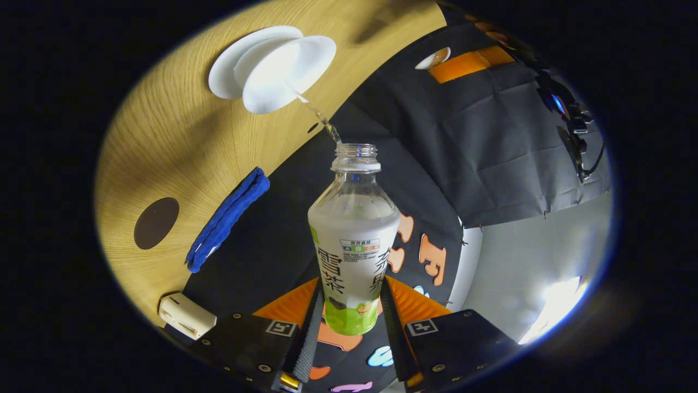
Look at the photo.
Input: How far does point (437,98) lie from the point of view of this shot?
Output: approx. 69 centimeters
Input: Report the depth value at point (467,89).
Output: approx. 56 centimeters
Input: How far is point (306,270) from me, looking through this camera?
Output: approx. 52 centimeters
